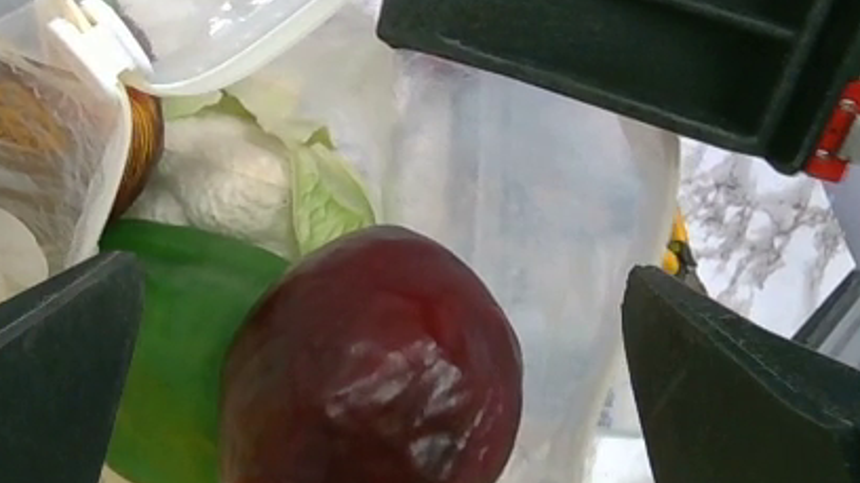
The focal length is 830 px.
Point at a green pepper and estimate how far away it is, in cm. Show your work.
Position in the image: (203, 277)
Edges: (127, 478), (201, 230)
Span in pixels = sqrt((201 - 127)^2 + (478 - 230)^2) = 259 px
Real span: about 7.7 cm
Distance = focal length * real span / span in pixels = 830 * 7.7 / 259 = 24.7 cm
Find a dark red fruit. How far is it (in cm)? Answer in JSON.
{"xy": [372, 395], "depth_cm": 16.8}
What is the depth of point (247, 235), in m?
0.279
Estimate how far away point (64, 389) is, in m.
0.118
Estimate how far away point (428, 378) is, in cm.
17.2
